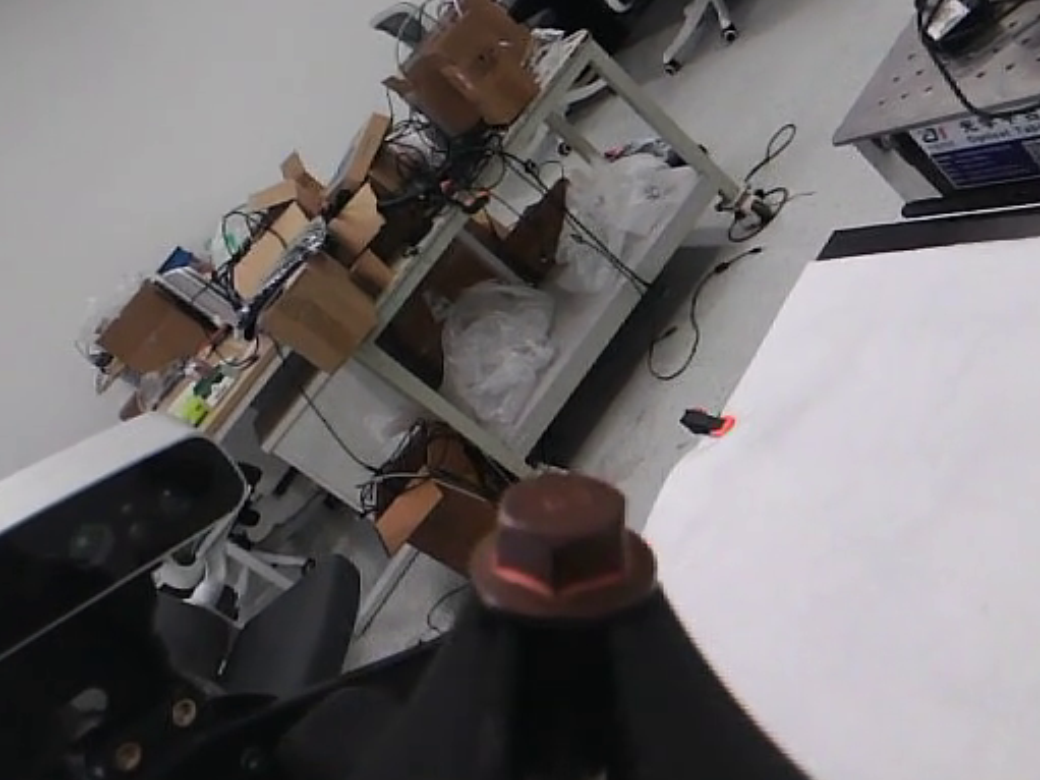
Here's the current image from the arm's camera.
Input: Can I get the width of the box at (322,316) in m?
Output: Approximately 0.19 m.
